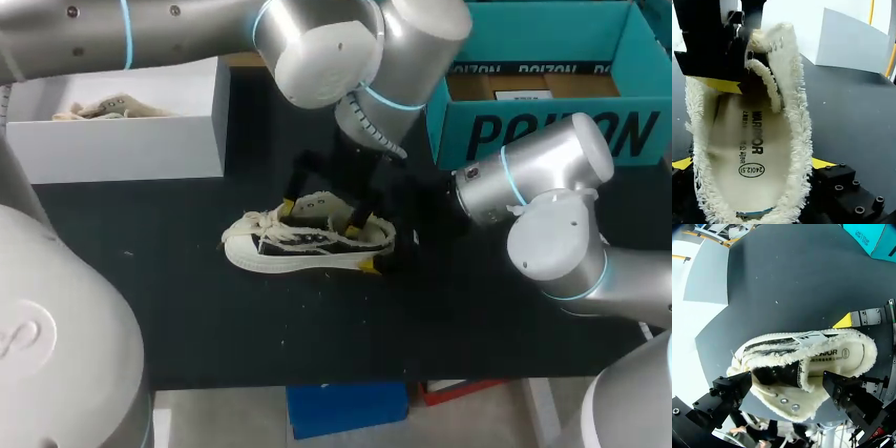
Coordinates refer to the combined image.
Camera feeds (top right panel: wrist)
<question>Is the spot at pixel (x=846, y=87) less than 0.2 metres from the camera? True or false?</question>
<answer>False.</answer>
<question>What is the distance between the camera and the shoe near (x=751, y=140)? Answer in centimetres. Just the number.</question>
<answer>11.1</answer>
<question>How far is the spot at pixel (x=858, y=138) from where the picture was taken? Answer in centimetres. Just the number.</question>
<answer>16.3</answer>
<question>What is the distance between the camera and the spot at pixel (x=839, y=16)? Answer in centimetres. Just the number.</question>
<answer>25.6</answer>
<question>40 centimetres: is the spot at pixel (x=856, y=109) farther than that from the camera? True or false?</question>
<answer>False.</answer>
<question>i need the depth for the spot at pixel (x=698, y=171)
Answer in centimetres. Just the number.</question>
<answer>6.7</answer>
